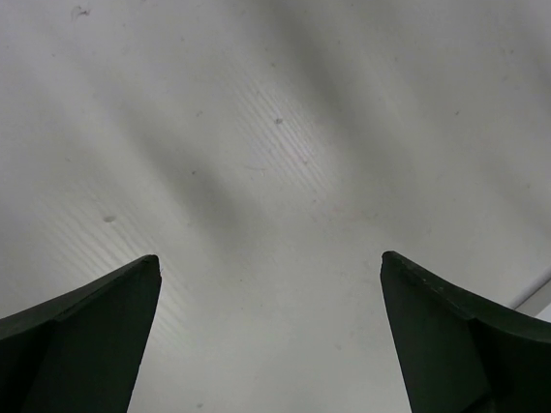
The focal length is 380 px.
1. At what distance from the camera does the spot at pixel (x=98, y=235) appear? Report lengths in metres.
~0.244 meters
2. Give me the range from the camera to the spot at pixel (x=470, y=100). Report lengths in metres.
~0.275 meters
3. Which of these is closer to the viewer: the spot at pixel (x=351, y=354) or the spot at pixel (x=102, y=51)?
the spot at pixel (x=102, y=51)
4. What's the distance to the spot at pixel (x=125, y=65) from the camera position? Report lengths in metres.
~0.229 meters
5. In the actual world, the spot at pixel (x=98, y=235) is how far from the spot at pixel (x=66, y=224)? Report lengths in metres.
~0.020 meters
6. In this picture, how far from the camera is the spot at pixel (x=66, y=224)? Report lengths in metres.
~0.239 meters
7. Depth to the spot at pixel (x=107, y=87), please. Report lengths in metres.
~0.230 meters
